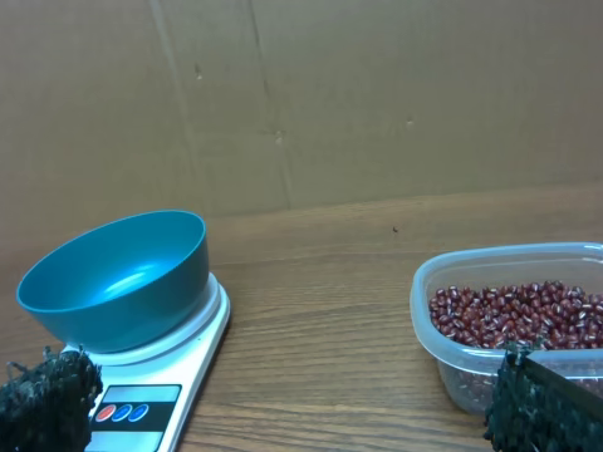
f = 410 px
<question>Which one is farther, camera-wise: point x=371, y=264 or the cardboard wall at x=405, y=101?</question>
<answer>the cardboard wall at x=405, y=101</answer>
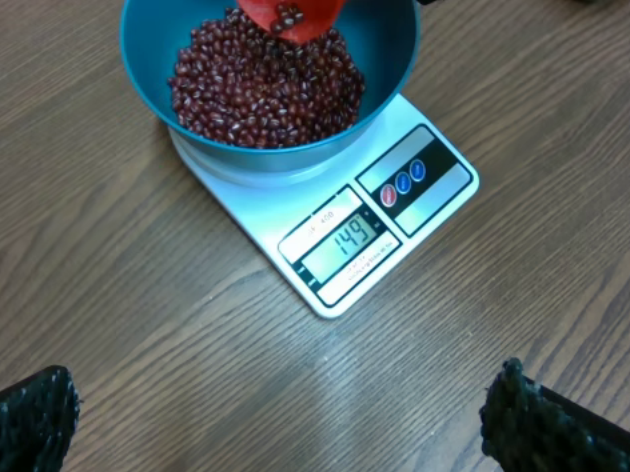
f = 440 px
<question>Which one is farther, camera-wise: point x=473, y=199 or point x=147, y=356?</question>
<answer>point x=473, y=199</answer>
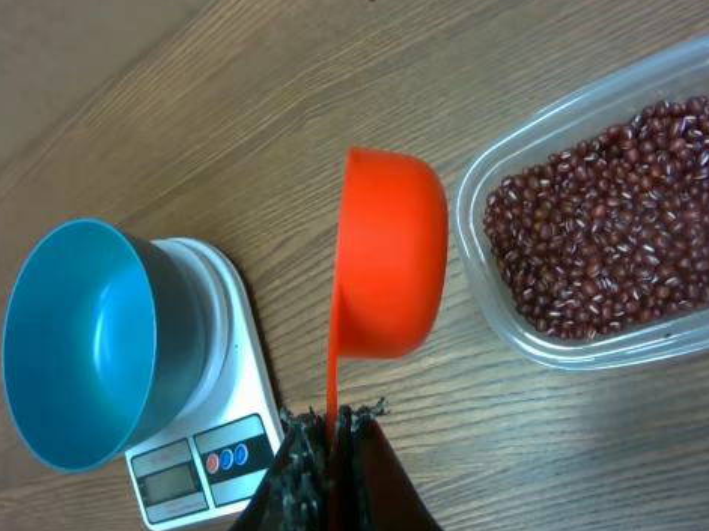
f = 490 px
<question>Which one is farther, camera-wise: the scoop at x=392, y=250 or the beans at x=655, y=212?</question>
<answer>the beans</answer>
